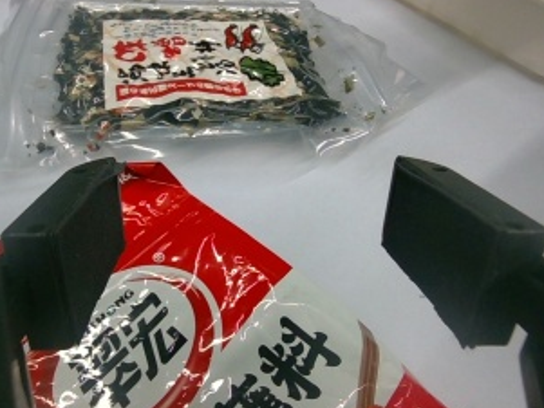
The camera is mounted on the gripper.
what is distance of the red packet @ [226, 336] to the camera -> About 15.4cm from the camera.
Any idea how far the spot at [503, 83] is from the red packet @ [226, 336]? -> Best guess: 31.2cm.
Along the optical axis, what's the offset from the spot at [69, 316] to the spot at [461, 98]? -> 23.8cm more distance.
